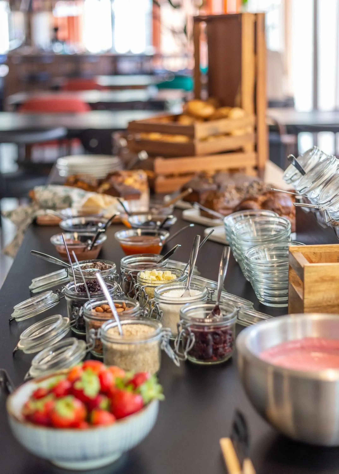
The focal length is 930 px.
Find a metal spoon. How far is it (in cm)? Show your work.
Pixel: (220, 281)
Edges: (213, 316), (227, 245)
Size in the image = sqrt((227 - 213)^2 + (316 - 245)^2) = 72 px
Actual size ≈ 11.2 cm
Depth = focal length * actual size / size in the image = 930 * 11.2 / 72 = 144.7 cm
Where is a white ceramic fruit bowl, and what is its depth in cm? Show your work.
Pixel: (75, 439)
Edges: (10, 426), (141, 441)
Size in the image = sqrt((141 - 10)^2 + (441 - 426)^2) = 132 px
Actual size ≈ 15.5 cm
Depth = focal length * actual size / size in the image = 930 * 15.5 / 132 = 109.2 cm
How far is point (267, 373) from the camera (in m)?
1.128
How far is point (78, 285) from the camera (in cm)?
154.9
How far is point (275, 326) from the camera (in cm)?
121.3
